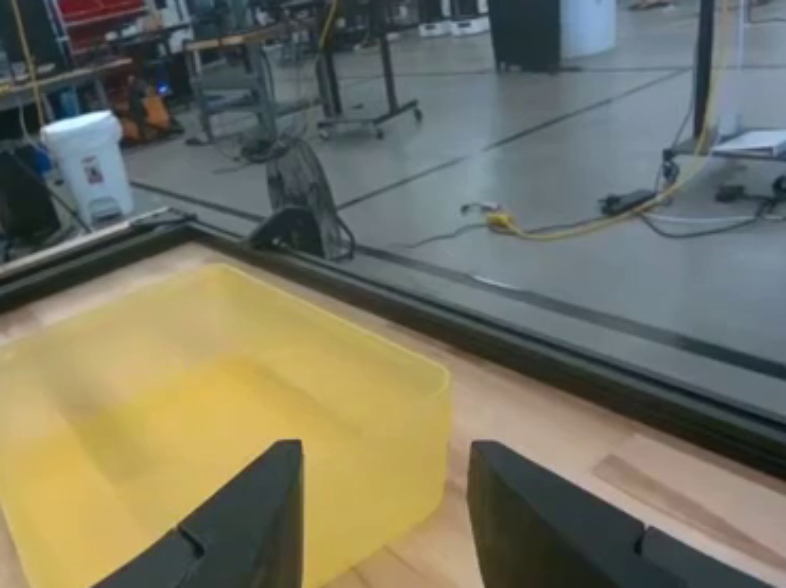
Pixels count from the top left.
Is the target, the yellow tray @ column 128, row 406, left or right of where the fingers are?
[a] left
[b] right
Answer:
a
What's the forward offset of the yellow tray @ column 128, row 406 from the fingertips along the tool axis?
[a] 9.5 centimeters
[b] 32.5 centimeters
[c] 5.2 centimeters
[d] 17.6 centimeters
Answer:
b
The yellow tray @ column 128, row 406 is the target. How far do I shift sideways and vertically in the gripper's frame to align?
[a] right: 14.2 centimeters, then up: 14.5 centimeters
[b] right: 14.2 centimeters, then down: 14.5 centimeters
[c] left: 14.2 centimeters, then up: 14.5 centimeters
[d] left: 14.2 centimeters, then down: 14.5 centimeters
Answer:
d
